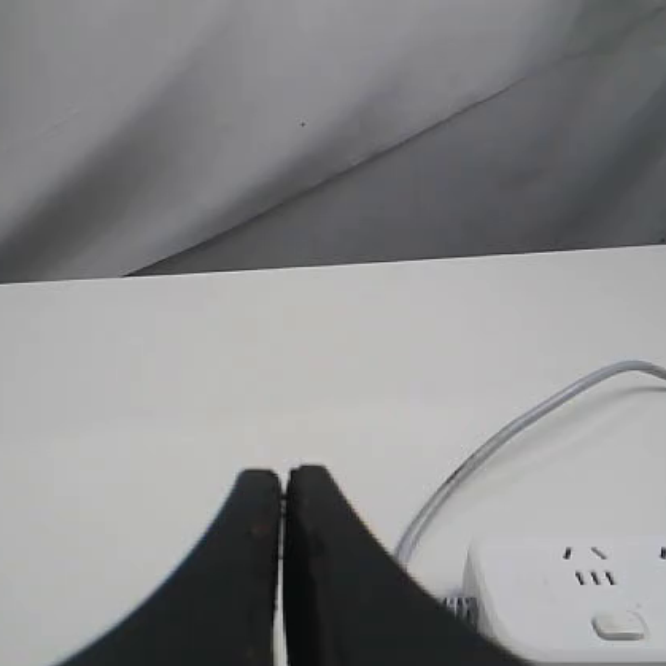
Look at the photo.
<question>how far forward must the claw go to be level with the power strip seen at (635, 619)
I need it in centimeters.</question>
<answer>15.2 cm along the approach axis.</answer>
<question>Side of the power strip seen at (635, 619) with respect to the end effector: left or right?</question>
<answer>Right, judging by the image.</answer>
